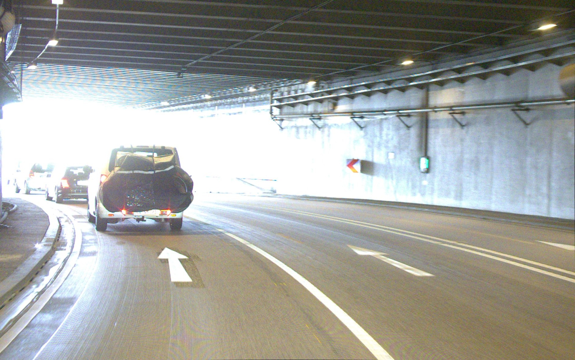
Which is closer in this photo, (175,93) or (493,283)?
(493,283)

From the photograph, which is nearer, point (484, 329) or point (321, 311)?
point (484, 329)

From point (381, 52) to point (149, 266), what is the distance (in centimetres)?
1894

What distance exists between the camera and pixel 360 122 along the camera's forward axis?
130ft

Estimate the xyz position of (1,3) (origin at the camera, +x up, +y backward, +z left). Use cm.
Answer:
(320, -1915, 530)

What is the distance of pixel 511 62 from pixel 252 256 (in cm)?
1467

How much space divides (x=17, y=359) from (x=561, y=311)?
552cm

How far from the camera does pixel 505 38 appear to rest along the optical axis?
1125 inches

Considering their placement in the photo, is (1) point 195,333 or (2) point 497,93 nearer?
(1) point 195,333

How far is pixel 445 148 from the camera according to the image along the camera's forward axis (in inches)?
1294

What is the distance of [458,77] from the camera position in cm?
3132

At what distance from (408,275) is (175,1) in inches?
422

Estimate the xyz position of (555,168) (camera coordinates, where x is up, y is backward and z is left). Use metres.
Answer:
(0.21, -26.04, -6.87)

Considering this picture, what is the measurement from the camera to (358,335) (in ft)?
30.0

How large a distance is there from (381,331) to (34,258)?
24.7ft

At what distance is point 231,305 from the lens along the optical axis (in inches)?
431

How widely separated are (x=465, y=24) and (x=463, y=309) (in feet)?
53.7

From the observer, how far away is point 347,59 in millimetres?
34400

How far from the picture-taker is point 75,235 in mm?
20797

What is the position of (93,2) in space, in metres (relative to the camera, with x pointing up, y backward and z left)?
(4.00, -23.84, 4.46)

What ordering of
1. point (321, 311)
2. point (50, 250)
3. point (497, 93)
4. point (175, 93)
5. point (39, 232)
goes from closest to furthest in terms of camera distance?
point (321, 311)
point (50, 250)
point (39, 232)
point (497, 93)
point (175, 93)

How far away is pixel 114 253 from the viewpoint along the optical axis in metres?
16.9

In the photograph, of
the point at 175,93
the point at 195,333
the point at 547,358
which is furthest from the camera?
the point at 175,93
